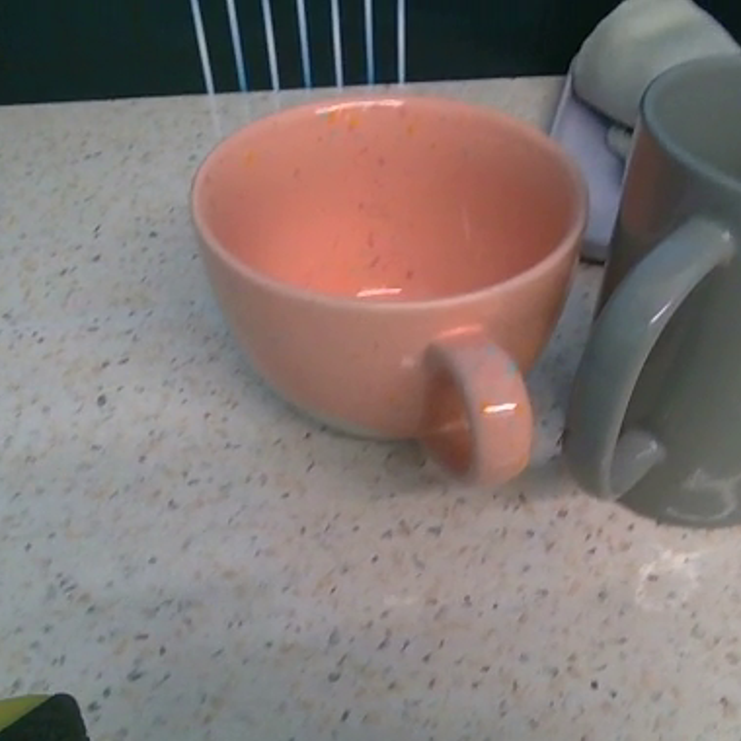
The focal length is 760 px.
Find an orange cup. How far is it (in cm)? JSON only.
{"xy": [383, 250], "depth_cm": 28.0}
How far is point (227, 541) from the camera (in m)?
0.232
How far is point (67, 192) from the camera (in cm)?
35.9
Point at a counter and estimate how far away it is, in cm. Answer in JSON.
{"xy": [207, 640], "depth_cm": 21.0}
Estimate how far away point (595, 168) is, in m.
0.379
